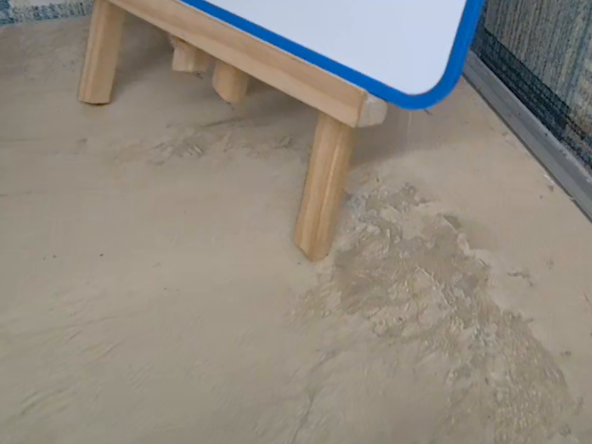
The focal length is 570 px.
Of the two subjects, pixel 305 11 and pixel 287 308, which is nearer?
pixel 305 11

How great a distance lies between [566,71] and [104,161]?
1.024 feet

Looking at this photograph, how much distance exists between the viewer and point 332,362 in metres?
0.252

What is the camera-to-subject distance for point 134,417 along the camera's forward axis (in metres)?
0.243

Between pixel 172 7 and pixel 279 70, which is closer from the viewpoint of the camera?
pixel 279 70

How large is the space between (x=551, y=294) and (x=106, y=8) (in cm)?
28.8

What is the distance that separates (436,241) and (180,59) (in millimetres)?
163

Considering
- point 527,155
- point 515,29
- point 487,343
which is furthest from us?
point 515,29

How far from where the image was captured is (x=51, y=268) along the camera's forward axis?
0.981ft

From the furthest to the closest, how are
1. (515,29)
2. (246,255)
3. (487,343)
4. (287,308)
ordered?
(515,29) > (246,255) > (287,308) > (487,343)

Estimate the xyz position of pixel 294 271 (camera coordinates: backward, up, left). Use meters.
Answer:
(-0.289, -0.022, -0.002)

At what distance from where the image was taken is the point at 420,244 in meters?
0.296

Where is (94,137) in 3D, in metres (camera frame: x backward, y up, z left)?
(-0.371, 0.049, 0.114)

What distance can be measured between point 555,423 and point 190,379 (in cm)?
15.1

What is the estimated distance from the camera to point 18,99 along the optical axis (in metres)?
0.397

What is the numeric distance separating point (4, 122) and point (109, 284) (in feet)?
0.485

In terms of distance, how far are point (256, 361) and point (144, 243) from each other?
89mm

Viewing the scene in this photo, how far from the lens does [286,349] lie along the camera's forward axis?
0.259m

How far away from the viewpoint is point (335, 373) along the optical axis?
0.816 feet

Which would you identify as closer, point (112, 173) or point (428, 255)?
point (428, 255)

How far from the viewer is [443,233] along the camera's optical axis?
301 mm

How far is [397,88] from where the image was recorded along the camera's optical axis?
23.3cm

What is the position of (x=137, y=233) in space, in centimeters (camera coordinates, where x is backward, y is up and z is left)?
(-31.2, -0.4, 7.5)
